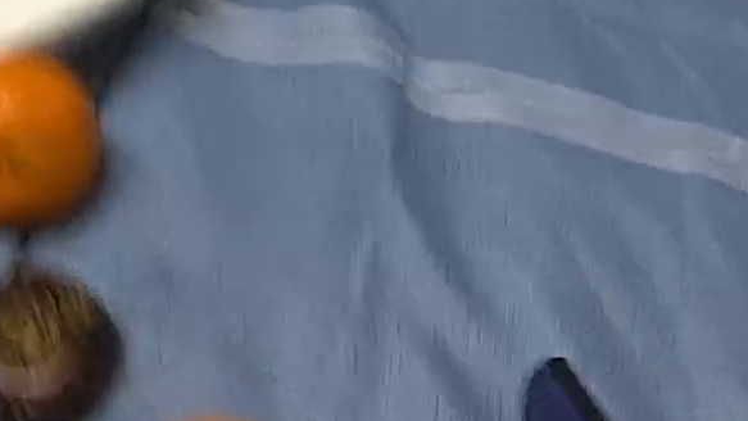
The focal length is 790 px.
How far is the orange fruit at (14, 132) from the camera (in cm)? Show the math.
Real size ≈ 4.4 cm
Edges: (0, 59), (33, 224)
Size in pixels = √((33 − 0)² + (224 − 59)²) = 168 px
Distance from the camera = focal length × real size ÷ size in pixels = 790 × 4.4 ÷ 168 = 20.7 cm
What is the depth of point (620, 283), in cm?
21.0
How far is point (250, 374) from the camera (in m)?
0.190
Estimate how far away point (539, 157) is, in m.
0.240
